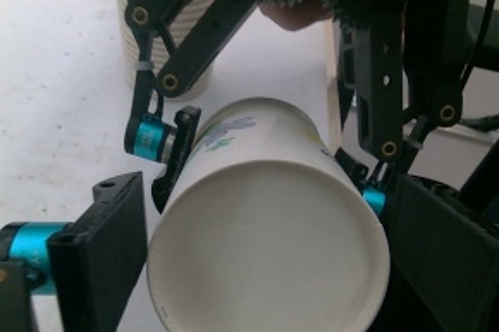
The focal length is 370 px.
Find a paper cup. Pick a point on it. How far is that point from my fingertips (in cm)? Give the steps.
Where the fingertips would meet: at (270, 213), depth ≈ 11.2 cm
Paper cup: at (267, 265), depth ≈ 7.8 cm
Ahead = object depth − fingertip depth = 7.8 − 11.2 = -3.4 cm
Right of the fingertips ≈ -0.4 cm
Down from the fingertips ≈ 0.9 cm
Straight-line distance = √(ahead² + right² + down²) = √((-3.4)² + (-0.4)² + 0.9²) = 3.5 cm
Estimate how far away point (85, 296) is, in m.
0.070
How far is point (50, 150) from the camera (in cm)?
25.0
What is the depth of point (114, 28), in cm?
33.7
